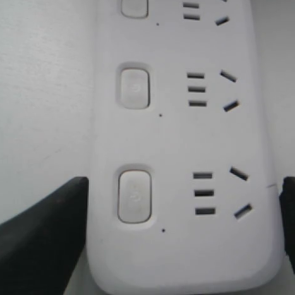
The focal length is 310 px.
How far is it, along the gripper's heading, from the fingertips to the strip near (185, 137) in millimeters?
approximately 7 mm

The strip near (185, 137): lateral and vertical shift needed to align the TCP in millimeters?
1 mm left, 28 mm up

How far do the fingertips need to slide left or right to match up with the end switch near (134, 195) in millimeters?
19 mm left

